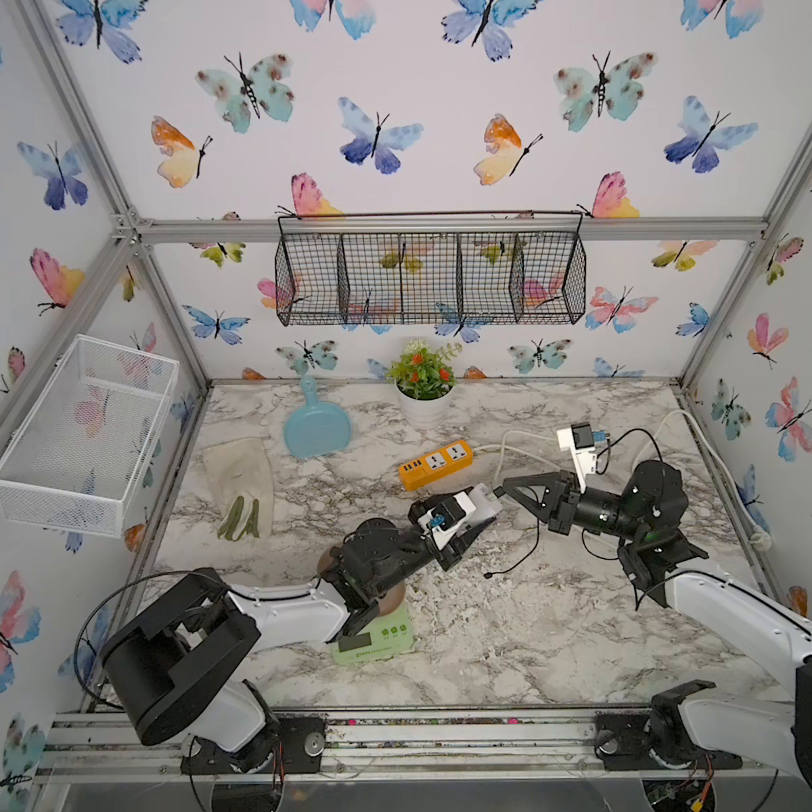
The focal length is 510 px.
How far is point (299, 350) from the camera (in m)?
1.203
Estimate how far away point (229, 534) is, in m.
0.953
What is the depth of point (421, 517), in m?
0.715
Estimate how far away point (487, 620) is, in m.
0.875
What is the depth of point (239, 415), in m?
1.168
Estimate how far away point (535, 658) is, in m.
0.838
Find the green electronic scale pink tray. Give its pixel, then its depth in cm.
(390, 634), 84.0 cm
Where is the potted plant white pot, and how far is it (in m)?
(422, 414), 1.103 m
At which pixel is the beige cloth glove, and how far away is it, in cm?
(236, 468), 106.4 cm
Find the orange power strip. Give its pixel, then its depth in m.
(457, 455), 1.058 m
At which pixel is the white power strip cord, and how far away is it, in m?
(764, 542), 0.976 m
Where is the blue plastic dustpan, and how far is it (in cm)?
(314, 429), 113.1 cm
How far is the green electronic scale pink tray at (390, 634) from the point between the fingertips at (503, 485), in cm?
32.5
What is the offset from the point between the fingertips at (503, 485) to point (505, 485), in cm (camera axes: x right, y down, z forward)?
0.1, 0.0, -0.4
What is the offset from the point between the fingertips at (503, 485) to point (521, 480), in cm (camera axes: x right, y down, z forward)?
2.3, -0.8, -1.4
